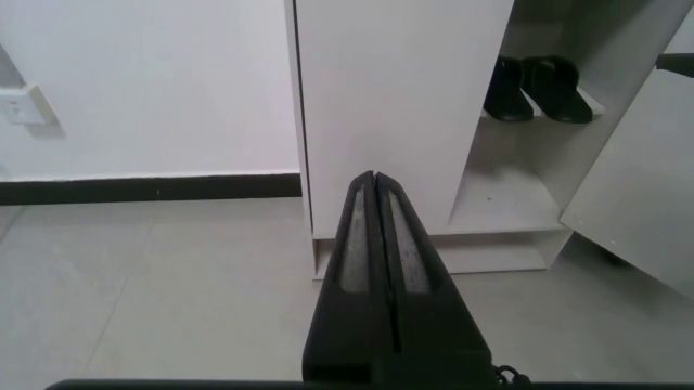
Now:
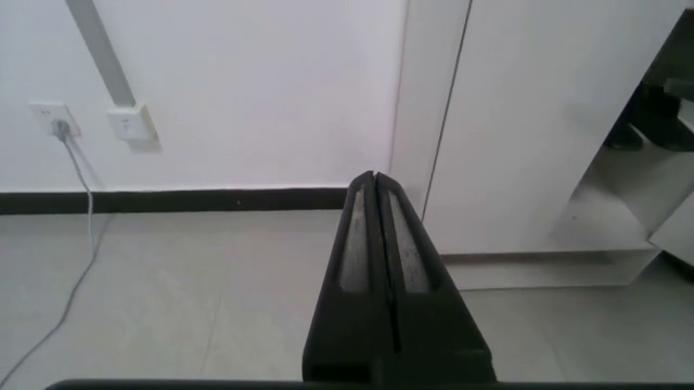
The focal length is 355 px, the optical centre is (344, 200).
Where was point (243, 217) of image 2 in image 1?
[160, 206]
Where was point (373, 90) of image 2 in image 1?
[274, 69]
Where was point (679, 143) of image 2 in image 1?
[571, 115]
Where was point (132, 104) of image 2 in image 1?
[21, 85]
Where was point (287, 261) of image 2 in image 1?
[197, 250]
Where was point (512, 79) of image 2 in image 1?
[358, 38]
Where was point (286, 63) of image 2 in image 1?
[178, 41]
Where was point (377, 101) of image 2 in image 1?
[281, 80]
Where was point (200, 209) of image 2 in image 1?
[115, 199]
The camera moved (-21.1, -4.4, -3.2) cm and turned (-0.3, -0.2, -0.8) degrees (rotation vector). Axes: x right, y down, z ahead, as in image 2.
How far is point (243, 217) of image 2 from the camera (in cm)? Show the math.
In image 1: (160, 206)
Lens distortion: small
Corrected for the turn = (160, 206) rotated by (0.3, 0.2, 0.8) degrees = (162, 202)
Disparity in x = 162 - 243 = -81 px
Pixels from centre = 162 - 344 = -182 px
Depth = (focal length · move right - pixels from centre · move ahead) / disparity = (355 · (-21.1) - (-182) · (-3.2)) / (-81) = (-7490.5 - 582.4) / (-81) = -8072.9 / (-81) = 99.7 cm
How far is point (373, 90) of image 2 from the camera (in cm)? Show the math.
In image 1: (274, 69)
Lens distortion: small
Corrected for the turn = (274, 69) rotated by (0.3, 0.2, 0.8) degrees = (277, 66)
Disparity in x = 277 - 373 = -96 px
Pixels from centre = 277 - 344 = -67 px
Depth = (focal length · move right - pixels from centre · move ahead) / disparity = (355 · (-21.1) - (-67) · (-3.2)) / (-96) = (-7490.5 - 214.4) / (-96) = -7704.9 / (-96) = 80.3 cm
